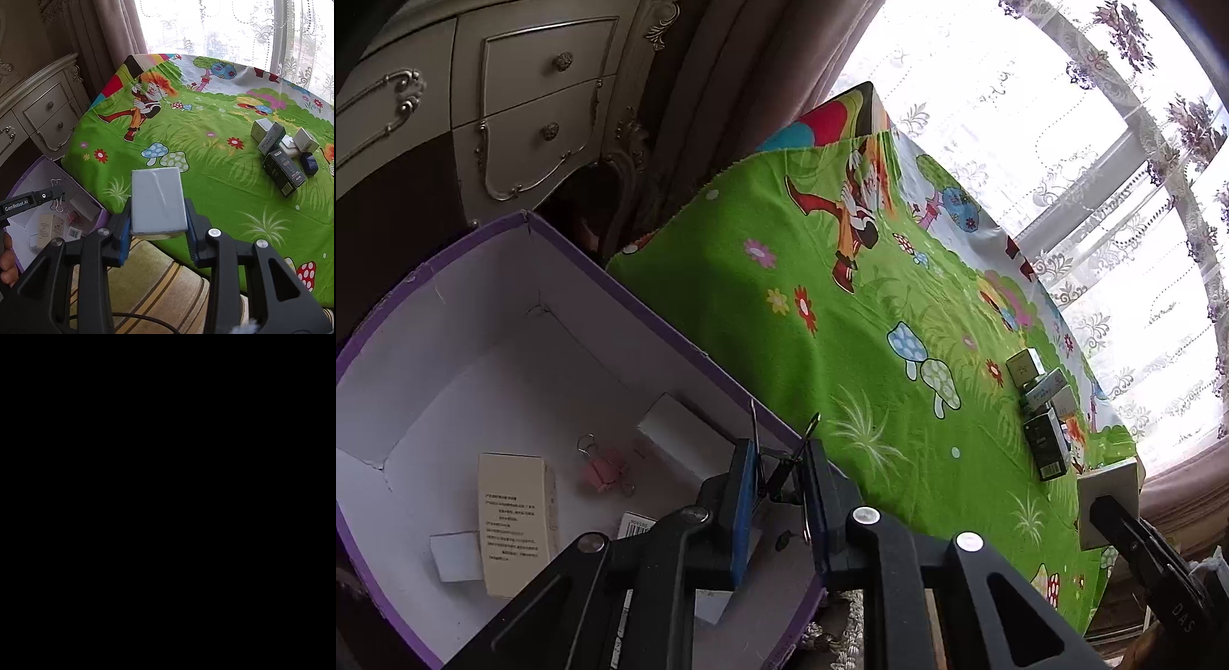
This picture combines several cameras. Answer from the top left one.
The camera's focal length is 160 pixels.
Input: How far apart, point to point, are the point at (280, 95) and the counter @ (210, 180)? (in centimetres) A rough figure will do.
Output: 43 centimetres
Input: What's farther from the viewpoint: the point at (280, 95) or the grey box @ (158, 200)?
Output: The point at (280, 95)
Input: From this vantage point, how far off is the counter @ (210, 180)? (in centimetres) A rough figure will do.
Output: 28 centimetres
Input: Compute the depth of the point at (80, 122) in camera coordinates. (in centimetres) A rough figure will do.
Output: 35 centimetres
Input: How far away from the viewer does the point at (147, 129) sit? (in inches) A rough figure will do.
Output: 15 inches
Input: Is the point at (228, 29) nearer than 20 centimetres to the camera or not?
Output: No
